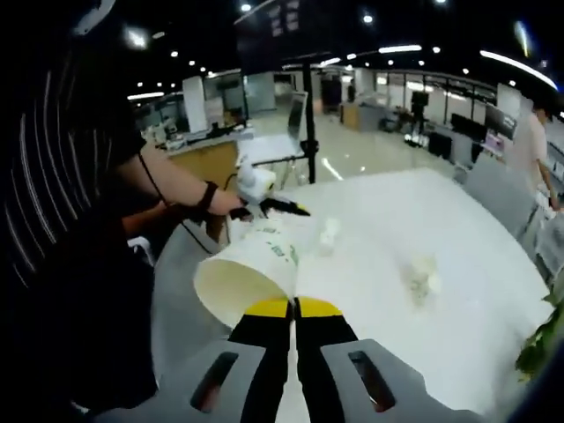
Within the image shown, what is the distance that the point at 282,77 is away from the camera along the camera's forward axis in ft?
17.129

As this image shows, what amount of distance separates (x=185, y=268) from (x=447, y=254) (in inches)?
28.70

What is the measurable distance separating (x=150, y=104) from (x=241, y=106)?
347.6 centimetres

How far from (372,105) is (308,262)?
19.436 feet

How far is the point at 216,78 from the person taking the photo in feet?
15.979

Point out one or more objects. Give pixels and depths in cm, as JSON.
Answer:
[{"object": "tilted cup", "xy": [253, 267], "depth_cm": 10.1}]

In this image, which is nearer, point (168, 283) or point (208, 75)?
point (168, 283)

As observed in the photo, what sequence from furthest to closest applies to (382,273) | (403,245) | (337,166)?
1. (337,166)
2. (403,245)
3. (382,273)

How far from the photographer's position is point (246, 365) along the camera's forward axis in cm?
5.0

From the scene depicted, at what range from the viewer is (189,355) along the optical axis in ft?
0.677

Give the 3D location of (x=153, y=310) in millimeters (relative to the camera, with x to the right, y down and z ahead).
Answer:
(-229, 161, 218)

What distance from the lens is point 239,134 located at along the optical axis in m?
1.772

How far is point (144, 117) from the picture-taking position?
445.9 cm

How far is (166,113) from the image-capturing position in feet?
15.740

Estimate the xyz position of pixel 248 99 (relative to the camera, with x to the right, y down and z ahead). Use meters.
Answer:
(-1.489, -4.086, 5.592)

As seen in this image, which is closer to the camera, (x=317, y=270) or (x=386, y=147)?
(x=317, y=270)

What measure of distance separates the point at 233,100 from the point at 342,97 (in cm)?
379.6

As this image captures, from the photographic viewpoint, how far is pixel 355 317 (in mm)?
344
